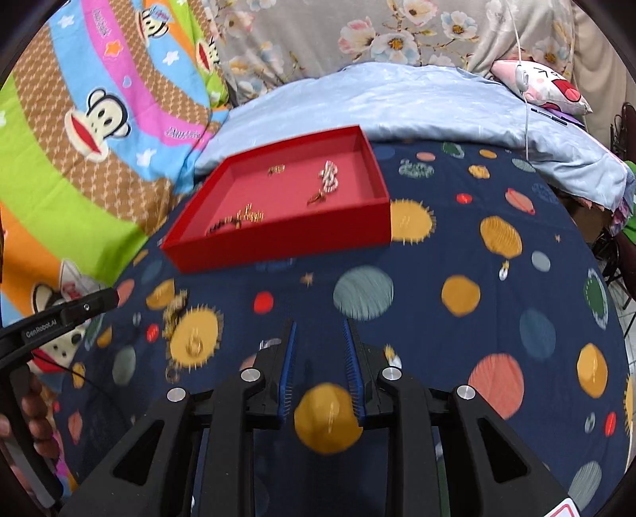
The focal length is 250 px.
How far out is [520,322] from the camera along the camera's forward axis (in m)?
0.140

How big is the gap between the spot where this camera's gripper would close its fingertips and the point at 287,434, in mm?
76

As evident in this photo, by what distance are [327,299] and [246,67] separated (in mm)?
1251

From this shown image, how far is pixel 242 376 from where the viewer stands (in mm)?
77

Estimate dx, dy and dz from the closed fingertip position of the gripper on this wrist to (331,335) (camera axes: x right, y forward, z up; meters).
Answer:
(0.008, 0.049, -0.014)

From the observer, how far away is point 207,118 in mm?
601

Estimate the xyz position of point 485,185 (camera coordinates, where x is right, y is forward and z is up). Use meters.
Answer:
(0.217, 0.257, 0.108)

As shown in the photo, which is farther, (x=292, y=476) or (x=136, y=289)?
(x=136, y=289)

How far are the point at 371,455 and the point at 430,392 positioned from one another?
81mm

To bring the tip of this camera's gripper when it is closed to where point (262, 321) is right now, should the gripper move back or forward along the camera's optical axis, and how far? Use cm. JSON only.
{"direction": "forward", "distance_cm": 7.2}

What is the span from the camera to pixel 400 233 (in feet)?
0.750

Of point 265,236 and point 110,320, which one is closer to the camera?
point 265,236

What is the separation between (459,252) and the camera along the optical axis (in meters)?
0.198

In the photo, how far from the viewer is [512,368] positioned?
0.121 m

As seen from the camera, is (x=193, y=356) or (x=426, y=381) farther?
(x=193, y=356)

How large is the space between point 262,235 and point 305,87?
946 millimetres

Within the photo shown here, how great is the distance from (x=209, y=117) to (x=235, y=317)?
0.711m

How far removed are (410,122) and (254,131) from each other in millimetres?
347

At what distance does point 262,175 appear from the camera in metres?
0.394

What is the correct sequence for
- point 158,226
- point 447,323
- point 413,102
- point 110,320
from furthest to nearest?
point 413,102, point 158,226, point 110,320, point 447,323

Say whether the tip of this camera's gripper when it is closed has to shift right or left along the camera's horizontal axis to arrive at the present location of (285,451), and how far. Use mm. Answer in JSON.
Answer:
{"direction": "left", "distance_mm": 23}

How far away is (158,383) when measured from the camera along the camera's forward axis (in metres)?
0.176

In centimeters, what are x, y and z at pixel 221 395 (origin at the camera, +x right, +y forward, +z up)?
(-3.1, 6.7, -4.1)

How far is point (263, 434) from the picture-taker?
136 millimetres

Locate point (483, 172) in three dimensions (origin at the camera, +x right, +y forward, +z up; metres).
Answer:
(0.238, 0.279, 0.139)

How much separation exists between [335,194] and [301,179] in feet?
0.259

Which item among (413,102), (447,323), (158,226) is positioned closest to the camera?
(447,323)
